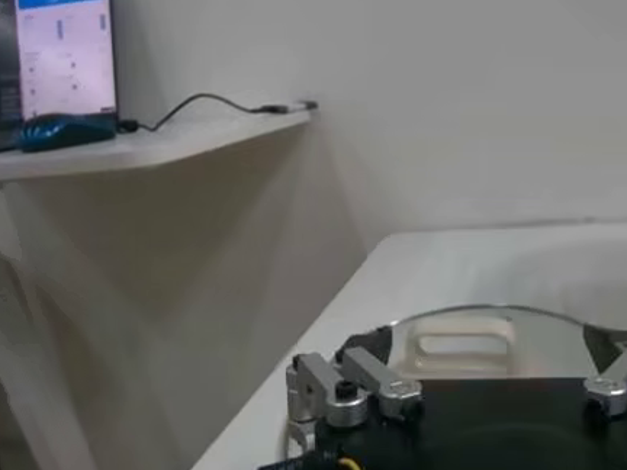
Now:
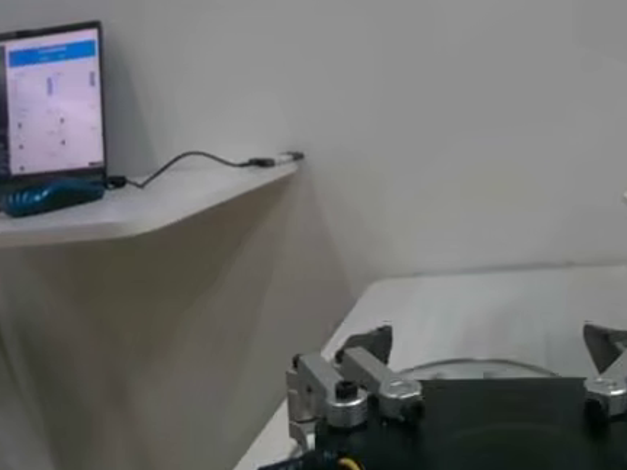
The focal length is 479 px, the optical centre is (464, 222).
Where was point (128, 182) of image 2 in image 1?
[140, 126]
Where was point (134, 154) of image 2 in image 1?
[146, 100]
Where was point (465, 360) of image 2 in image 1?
[481, 306]
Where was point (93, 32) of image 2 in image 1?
out of view
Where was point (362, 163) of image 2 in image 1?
[376, 113]
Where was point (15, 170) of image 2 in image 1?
[27, 115]
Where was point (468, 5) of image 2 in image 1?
out of view
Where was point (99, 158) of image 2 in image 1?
[111, 104]
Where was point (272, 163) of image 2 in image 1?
[284, 110]
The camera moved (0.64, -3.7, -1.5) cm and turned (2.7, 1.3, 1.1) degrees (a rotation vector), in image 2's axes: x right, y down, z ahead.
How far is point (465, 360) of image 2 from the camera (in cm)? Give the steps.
Same point in image 1: (481, 306)
Lens distortion: small
With the camera's turn undone = (481, 306) rotated by (-2.7, -1.3, -1.1) degrees = (472, 329)
Disparity in y = 329 - 360 = -31 px
Pixels from centre = 329 - 222 = 107 px
Depth = (focal length × move down - pixels from centre × move ahead) / disparity = (479 × (-3.7) - 107 × (-1.5)) / (-31) = (-1772.3 - (-160.5)) / (-31) = -1611.8 / (-31) = 52.0 cm
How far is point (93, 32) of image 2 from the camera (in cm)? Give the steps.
Same point in image 1: out of view, so can't triangulate
Estimated depth ≈ 74.1 cm
